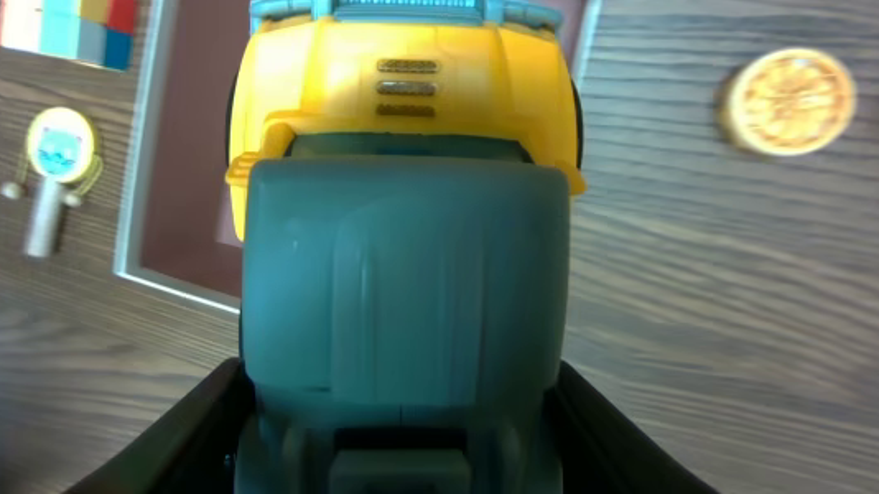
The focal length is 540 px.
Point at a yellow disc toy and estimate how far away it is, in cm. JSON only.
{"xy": [789, 99], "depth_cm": 25.3}
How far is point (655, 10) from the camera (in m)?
0.28
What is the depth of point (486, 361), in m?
0.07
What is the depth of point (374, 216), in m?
0.07
